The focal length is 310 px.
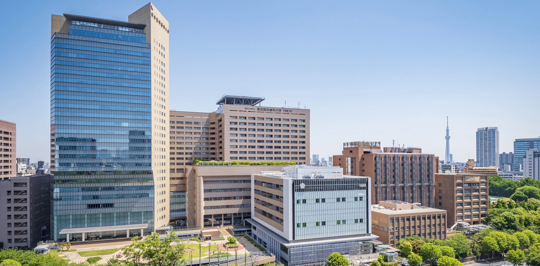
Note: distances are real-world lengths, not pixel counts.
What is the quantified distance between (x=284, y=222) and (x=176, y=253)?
2710 centimetres

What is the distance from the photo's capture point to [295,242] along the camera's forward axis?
250ft

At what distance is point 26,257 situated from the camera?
64.1 meters

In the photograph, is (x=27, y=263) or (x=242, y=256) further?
(x=242, y=256)

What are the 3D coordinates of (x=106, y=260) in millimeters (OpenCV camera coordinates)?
(-39892, 31030, 75062)

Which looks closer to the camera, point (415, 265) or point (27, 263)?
point (27, 263)

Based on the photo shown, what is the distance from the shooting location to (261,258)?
251 feet

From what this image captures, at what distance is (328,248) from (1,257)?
71.7m

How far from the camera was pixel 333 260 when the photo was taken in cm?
7031

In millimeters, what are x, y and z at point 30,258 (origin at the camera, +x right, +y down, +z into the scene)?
(-49093, 25770, 63281)

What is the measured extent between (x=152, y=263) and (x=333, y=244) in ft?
142

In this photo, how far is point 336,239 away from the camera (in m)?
79.6

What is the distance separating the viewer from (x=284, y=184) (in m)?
79.8

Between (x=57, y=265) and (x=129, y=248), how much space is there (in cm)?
1323

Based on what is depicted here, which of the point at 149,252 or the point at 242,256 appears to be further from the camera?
the point at 242,256

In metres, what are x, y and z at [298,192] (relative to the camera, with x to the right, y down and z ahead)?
(7.34, 15.11, 78.56)

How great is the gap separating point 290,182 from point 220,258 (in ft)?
83.6

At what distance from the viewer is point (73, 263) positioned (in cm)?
6369

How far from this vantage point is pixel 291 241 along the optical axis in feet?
249

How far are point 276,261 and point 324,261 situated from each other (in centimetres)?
1220

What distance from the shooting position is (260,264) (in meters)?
75.3
